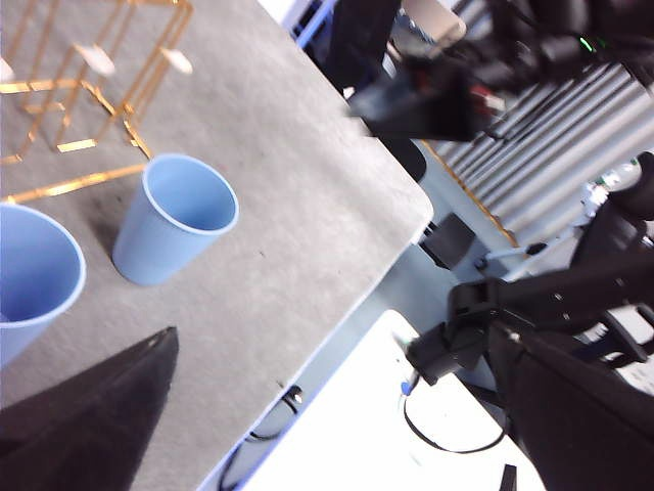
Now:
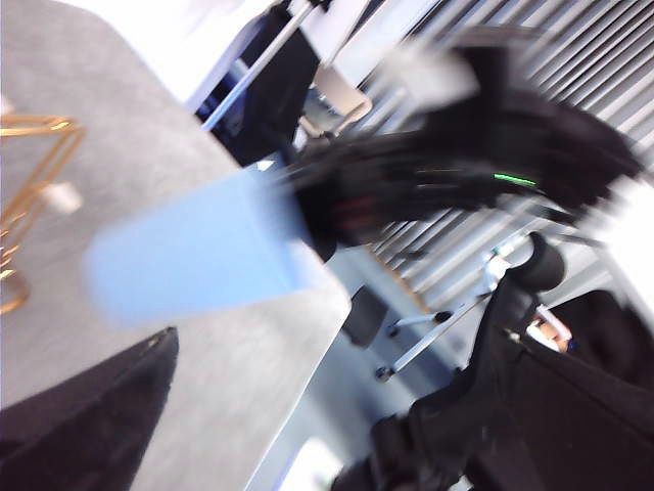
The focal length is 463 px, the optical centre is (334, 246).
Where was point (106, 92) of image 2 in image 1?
[206, 5]
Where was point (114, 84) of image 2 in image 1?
out of view
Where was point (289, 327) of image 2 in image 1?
[373, 219]
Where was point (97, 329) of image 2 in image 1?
hidden
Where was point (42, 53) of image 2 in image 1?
out of view
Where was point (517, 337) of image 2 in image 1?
on the gripper
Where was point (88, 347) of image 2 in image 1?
hidden
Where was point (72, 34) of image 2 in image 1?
out of view
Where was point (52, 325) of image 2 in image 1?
hidden
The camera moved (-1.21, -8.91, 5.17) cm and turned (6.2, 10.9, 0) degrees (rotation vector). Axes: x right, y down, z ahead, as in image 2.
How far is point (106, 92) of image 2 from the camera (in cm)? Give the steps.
In image 1: (206, 5)
Lens distortion: small
Without the rotation = (206, 5) rotated by (-6.2, -10.9, 0) degrees = (114, 51)
Disparity in y = 51 - 92 = -41 px
Pixels from centre = 51 - 246 = -195 px
Depth = (focal length * move down - pixels from centre * move ahead) / disparity = (463 * (-8.91) - (-195) * 5.17) / (-41) = (-4125.33 - (-1008.15)) / (-41) = -3117.18 / (-41) = 76.0 cm
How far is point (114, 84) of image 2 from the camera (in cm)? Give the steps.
In image 1: out of view, so can't triangulate
Depth ~ 80.6 cm
